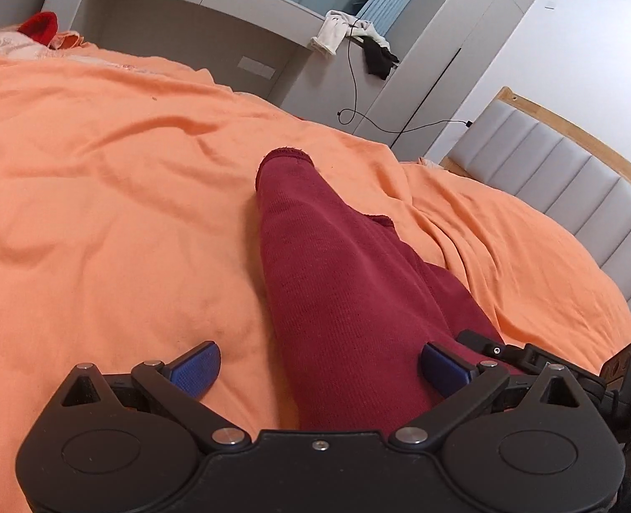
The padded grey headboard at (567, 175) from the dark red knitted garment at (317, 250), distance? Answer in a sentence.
They're about 48.0 inches apart.
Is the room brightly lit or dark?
The room is brightly lit.
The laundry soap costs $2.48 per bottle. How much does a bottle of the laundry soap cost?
A bottle of the laundry soap costs $2.48.
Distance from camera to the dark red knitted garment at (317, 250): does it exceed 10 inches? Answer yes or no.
No.
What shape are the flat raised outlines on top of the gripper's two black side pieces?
They are round, like flattened circles.
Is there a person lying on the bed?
No, nobody is lying on the bed.
